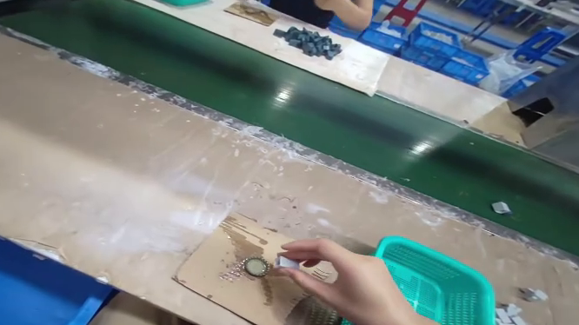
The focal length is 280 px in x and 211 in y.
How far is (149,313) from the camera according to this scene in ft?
0.957

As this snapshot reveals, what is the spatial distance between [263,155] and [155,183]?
205mm

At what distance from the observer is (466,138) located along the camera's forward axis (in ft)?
2.920

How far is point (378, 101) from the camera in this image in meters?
0.858

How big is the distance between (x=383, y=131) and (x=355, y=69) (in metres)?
0.319

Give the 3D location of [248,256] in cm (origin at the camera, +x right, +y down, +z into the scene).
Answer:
(-4.6, 15.2, 32.2)

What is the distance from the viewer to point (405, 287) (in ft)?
1.321

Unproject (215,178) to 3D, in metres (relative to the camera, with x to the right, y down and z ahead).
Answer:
(-0.110, 0.028, 0.413)

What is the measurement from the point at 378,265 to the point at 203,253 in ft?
0.607

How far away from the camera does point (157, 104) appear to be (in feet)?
1.630

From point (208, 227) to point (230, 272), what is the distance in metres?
0.083

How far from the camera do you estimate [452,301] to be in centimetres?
39.9

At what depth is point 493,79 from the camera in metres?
3.617

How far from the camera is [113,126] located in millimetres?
413

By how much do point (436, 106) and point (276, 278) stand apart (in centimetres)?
86.0

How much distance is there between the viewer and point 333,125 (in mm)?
674

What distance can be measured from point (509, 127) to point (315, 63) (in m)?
0.602

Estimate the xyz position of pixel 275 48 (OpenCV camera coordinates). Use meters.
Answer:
(-0.054, -0.387, 0.876)
